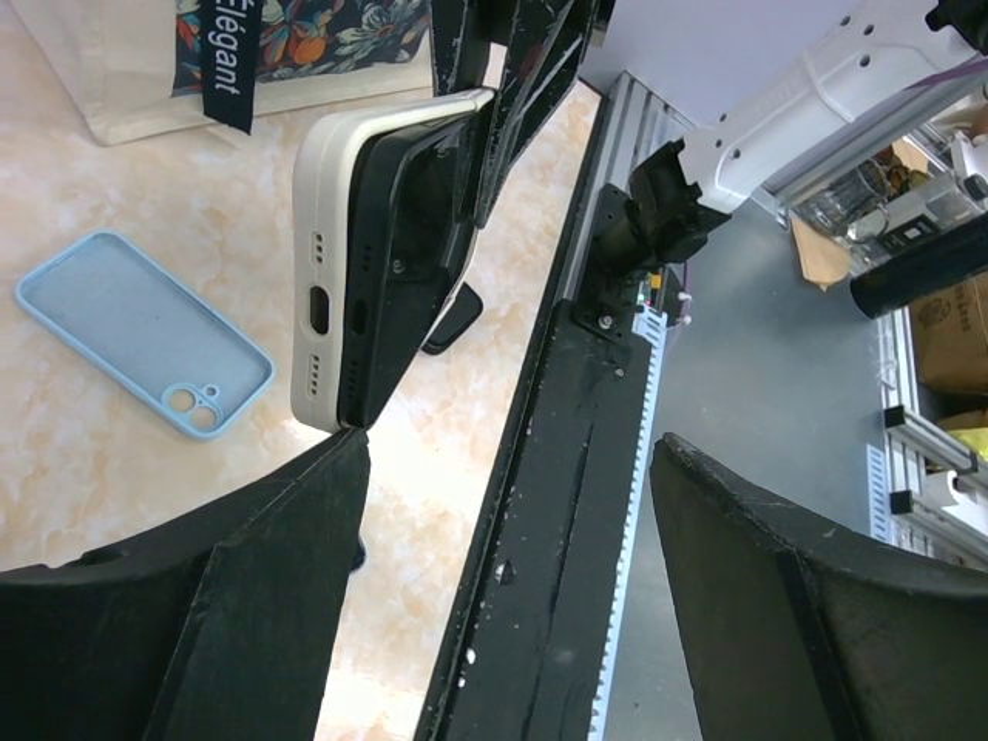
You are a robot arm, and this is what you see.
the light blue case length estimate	15 cm
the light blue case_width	8 cm
